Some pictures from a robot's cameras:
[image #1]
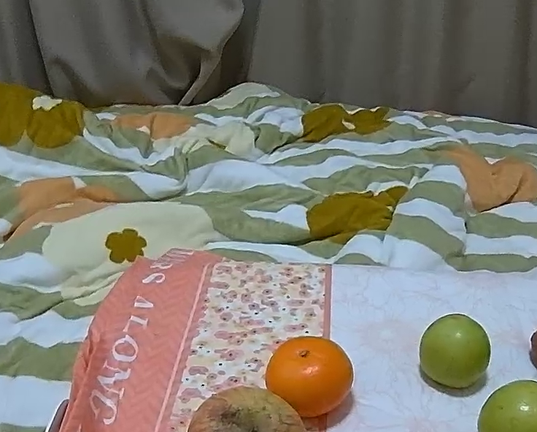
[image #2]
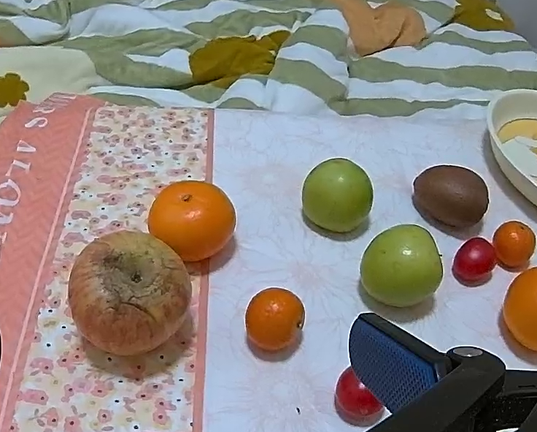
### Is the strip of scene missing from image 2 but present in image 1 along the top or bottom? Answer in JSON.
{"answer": "top"}

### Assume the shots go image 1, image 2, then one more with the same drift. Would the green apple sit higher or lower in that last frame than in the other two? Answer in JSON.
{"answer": "higher"}

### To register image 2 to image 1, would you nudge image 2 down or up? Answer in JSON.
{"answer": "down"}

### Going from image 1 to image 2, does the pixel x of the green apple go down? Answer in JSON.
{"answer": "yes"}

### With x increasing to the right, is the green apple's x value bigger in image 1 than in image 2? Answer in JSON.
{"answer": "yes"}

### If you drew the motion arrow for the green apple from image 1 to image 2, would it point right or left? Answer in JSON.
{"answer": "left"}

